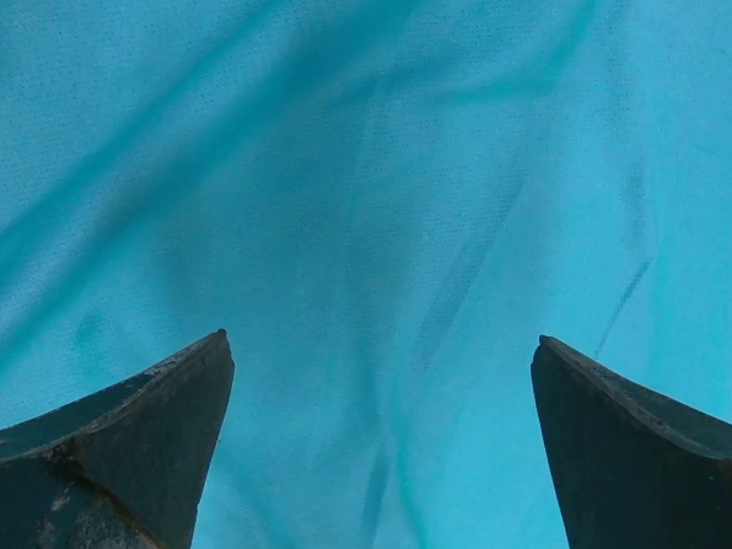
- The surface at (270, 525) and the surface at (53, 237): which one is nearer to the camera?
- the surface at (53, 237)
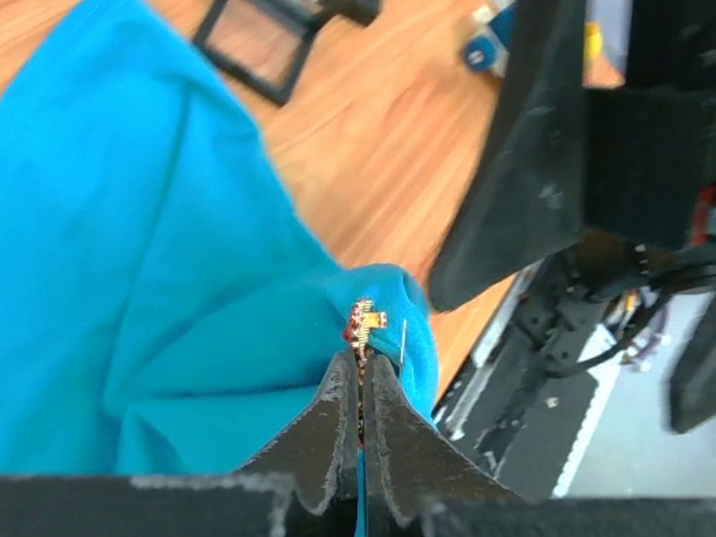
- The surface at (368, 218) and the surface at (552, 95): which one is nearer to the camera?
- the surface at (552, 95)
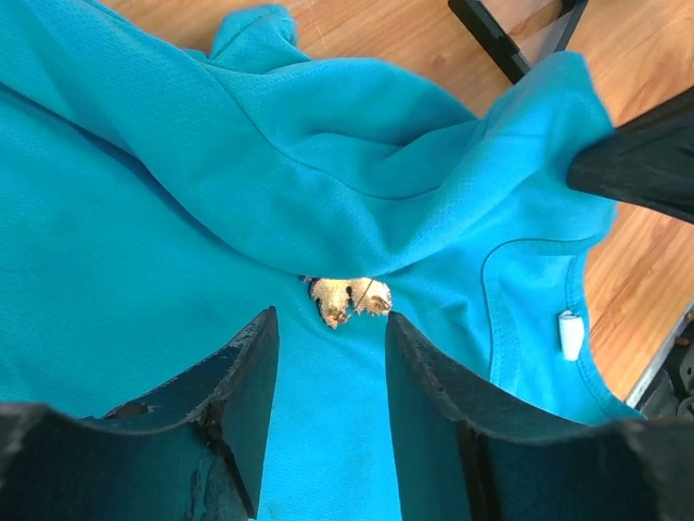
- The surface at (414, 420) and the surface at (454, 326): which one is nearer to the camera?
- the surface at (414, 420)
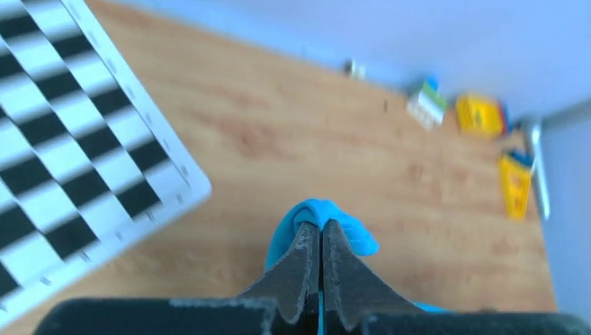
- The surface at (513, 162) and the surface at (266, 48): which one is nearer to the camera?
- the surface at (266, 48)
